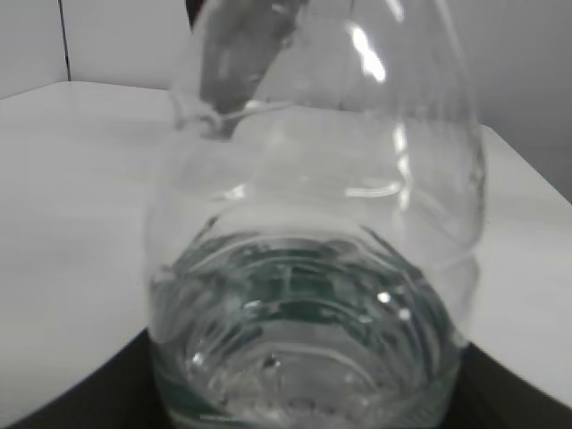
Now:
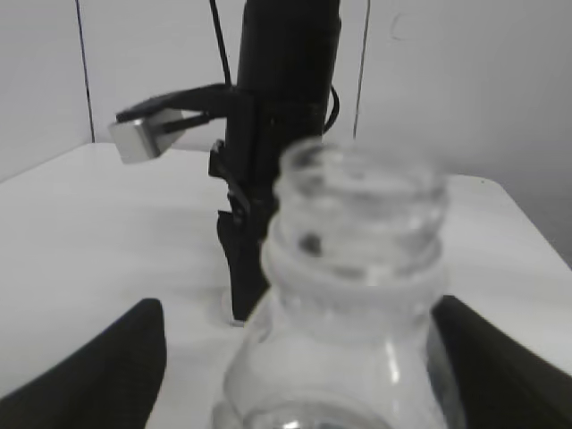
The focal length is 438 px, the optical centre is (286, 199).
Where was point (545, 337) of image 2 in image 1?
[540, 259]
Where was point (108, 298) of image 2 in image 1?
[77, 218]
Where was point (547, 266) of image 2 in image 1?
[540, 199]
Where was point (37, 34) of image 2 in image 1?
out of view
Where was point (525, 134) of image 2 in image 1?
[518, 77]
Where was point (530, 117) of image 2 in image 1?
[524, 59]
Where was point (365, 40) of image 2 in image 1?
out of view
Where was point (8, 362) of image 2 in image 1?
out of view
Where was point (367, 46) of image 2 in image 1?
out of view
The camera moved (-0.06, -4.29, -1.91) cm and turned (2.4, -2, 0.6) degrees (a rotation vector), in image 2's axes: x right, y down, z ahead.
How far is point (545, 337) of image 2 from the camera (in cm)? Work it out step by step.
In image 1: (540, 259)
Lens distortion: small
Corrected for the turn = (540, 259) rotated by (-2.4, 2, -0.6) degrees = (563, 276)
Disparity in y = 276 − 337 = -61 px
Pixels from centre = 276 − 199 = 77 px
Depth = (focal length × move down − pixels from centre × move ahead) / disparity = (438 × (-4.29) − 77 × (-1.91)) / (-61) = (-1879.02 − (-147.07)) / (-61) = -1731.95 / (-61) = 28.4 cm
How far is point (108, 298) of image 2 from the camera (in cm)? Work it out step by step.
In image 1: (77, 218)
Lens distortion: small
Corrected for the turn = (77, 218) rotated by (-2.4, 2, -0.6) degrees = (95, 238)
Disparity in y = 238 − 298 = -60 px
Pixels from centre = 238 − 199 = 39 px
Depth = (focal length × move down − pixels from centre × move ahead) / disparity = (438 × (-4.29) − 39 × (-1.91)) / (-60) = (-1879.02 − (-74.49)) / (-60) = -1804.53 / (-60) = 30.1 cm
